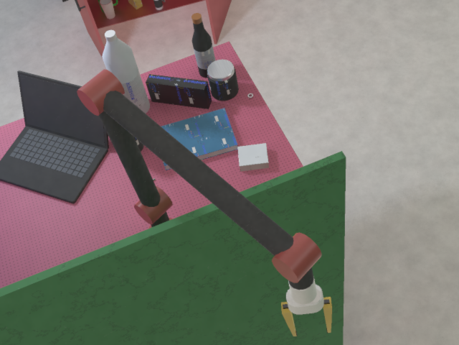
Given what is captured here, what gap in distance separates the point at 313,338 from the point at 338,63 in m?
1.573

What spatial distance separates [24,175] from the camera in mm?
2031

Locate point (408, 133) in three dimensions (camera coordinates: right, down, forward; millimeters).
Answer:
(809, -177, 3078)

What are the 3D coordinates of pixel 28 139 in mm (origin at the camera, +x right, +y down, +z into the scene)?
(-625, -104, 2114)

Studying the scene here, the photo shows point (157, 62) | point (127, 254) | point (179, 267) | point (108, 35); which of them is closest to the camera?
point (127, 254)

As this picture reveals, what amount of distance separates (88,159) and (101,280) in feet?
1.896

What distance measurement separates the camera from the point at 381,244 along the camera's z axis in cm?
276.8

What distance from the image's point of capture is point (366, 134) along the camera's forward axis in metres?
3.106

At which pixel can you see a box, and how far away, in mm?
(178, 91), 2075 mm

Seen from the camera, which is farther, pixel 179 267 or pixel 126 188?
pixel 126 188

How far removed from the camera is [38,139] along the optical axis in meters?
2.107

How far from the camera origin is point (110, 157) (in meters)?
2.045

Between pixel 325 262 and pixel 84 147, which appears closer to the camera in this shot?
pixel 325 262

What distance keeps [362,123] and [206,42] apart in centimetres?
128.5

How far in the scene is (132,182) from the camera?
162.3cm

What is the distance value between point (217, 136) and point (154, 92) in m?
0.265

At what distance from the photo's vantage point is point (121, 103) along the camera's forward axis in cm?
139.0

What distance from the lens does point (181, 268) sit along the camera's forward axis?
1639mm
